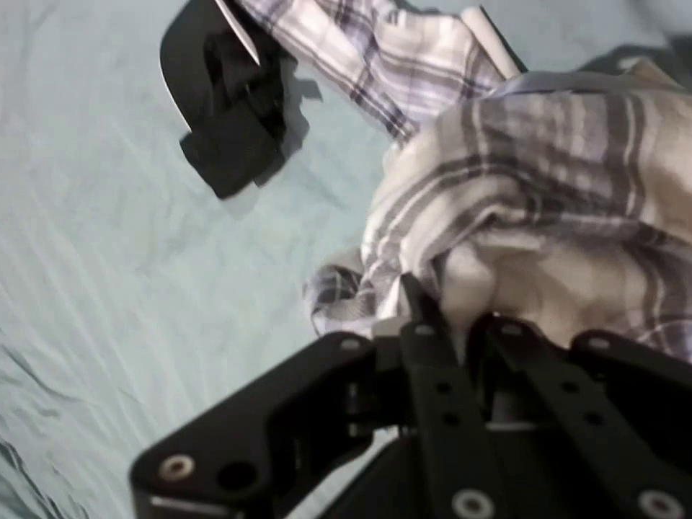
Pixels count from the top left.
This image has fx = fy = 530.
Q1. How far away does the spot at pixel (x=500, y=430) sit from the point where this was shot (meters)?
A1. Approx. 0.097 m

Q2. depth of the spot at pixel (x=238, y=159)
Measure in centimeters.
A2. Approx. 49.8 cm

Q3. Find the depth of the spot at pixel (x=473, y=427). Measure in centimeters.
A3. Approx. 8.7 cm

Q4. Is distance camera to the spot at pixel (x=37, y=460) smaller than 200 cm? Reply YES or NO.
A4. YES

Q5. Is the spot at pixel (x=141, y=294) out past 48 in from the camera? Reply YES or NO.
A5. NO

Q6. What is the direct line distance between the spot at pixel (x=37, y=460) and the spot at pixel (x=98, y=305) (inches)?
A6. Approx. 20.3 in

